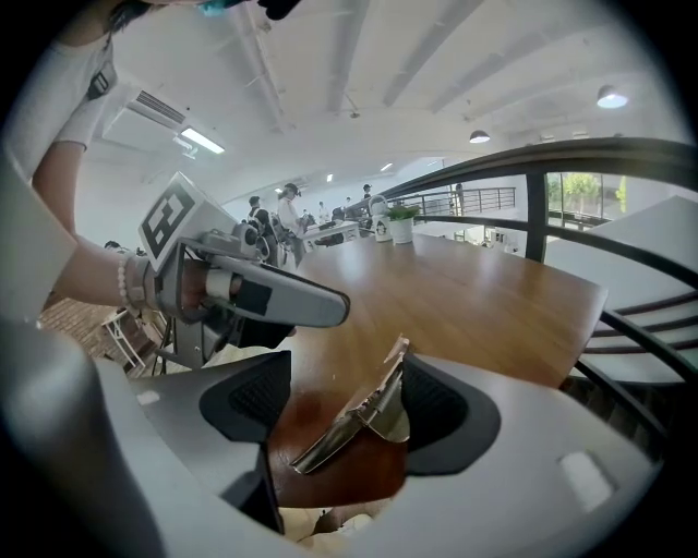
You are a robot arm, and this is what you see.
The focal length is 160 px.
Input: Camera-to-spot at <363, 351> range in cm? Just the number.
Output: 19.4
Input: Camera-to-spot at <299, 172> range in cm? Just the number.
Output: 367.7
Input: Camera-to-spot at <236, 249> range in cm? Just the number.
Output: 12.9
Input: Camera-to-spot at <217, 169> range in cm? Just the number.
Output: 317.2
